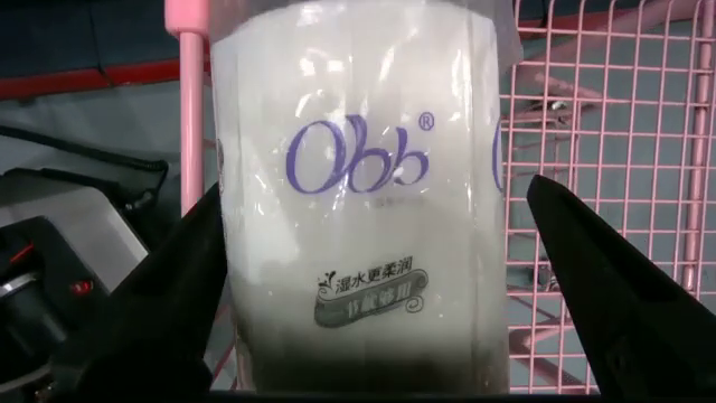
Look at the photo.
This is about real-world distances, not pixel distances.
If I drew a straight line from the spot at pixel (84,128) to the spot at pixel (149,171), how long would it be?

approximately 18.5 centimeters

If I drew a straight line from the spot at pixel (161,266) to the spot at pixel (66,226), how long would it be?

approximately 66.4 centimeters

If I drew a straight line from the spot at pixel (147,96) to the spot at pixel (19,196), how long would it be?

approximately 28.9 centimeters

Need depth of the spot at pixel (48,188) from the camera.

approximately 59.1 centimeters

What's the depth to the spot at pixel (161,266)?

approximately 8.2 centimeters

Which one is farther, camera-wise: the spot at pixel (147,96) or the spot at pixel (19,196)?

the spot at pixel (147,96)

